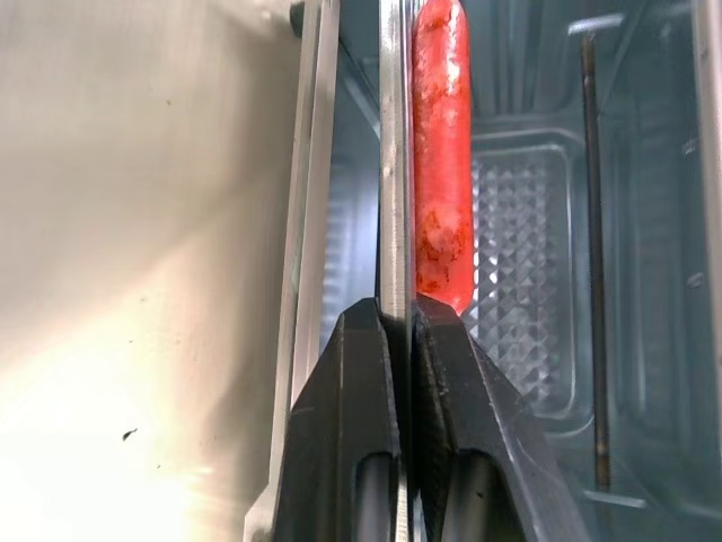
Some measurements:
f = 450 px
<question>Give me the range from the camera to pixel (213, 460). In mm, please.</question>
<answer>That's 190 mm.</answer>
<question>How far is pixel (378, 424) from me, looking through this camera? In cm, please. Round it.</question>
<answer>Close to 6 cm.</answer>
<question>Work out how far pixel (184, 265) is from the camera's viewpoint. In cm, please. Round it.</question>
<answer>About 19 cm.</answer>
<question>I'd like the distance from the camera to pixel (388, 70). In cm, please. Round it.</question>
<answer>Roughly 10 cm.</answer>
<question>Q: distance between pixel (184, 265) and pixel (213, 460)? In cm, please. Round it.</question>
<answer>Approximately 8 cm.</answer>
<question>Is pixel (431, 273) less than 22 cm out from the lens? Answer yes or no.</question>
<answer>yes</answer>
